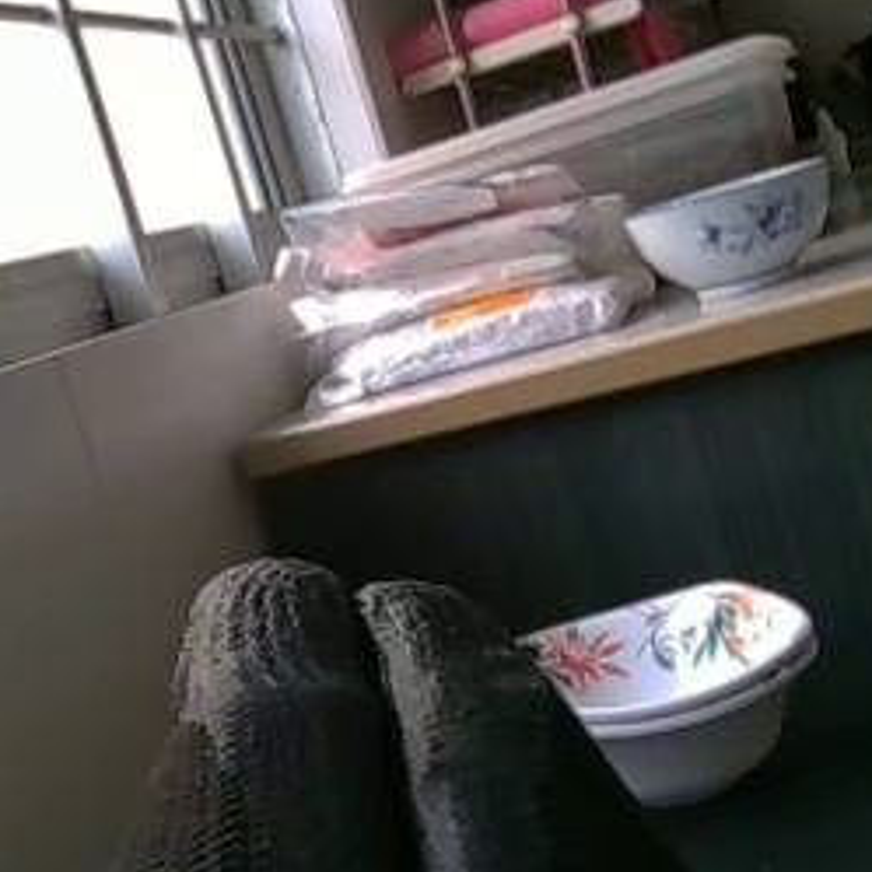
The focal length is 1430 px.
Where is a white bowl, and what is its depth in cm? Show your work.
Position in the image: (726, 239)
Endpoints: (654, 262), (825, 210)
Size in pixels = √((825 − 654)² + (262 − 210)²) = 179 px
Real size ≈ 9.5 cm
Distance = focal length × real size / size in pixels = 1430 × 9.5 / 179 = 75.9 cm
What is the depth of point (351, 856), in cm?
6.5
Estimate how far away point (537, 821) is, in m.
0.067
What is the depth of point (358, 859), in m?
0.065
